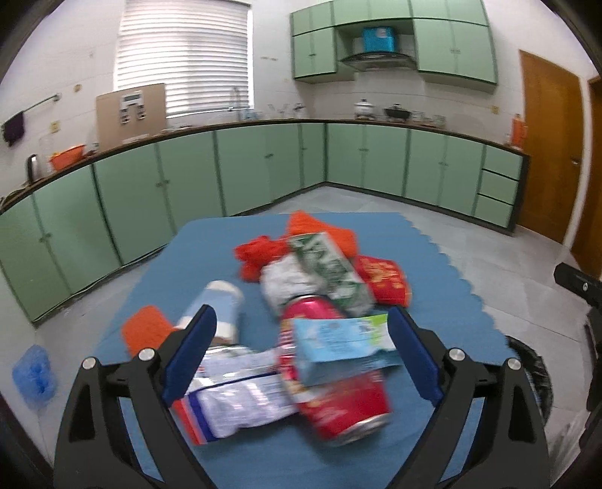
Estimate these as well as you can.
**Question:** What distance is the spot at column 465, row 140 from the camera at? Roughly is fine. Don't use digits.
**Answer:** Five feet.

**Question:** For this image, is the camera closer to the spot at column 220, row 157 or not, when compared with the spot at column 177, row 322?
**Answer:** No.

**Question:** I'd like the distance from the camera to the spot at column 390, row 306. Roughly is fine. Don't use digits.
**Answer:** One foot.

